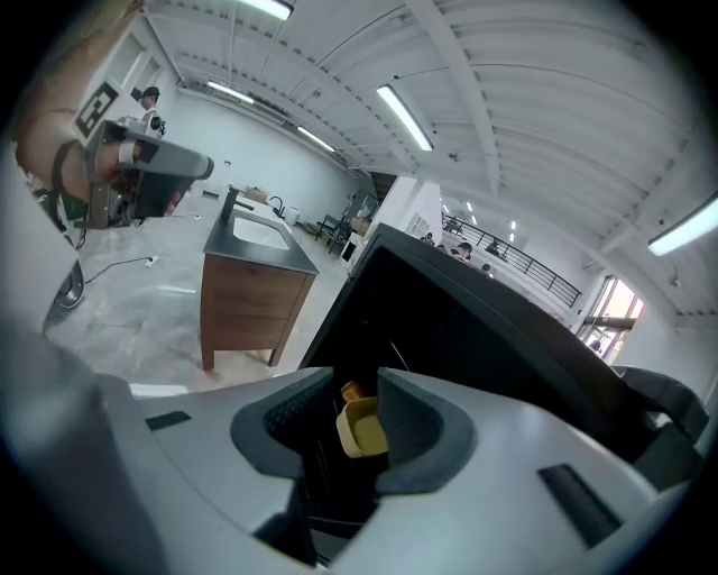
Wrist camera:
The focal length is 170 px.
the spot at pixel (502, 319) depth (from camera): 0.10 metres
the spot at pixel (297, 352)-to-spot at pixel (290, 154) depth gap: 2.83 metres
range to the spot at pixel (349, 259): 3.82 metres
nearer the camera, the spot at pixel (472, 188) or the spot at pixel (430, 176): the spot at pixel (472, 188)
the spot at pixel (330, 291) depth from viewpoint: 2.55 metres
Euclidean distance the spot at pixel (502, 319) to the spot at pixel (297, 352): 1.43 metres
